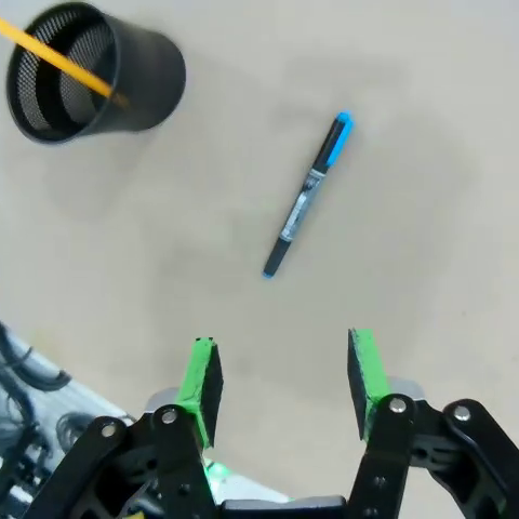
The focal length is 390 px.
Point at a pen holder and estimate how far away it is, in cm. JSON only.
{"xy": [55, 108], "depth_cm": 20.9}
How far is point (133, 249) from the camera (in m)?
0.305
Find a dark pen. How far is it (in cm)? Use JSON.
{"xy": [341, 127], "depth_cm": 24.6}
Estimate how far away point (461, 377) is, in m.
0.319
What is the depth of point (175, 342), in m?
0.335
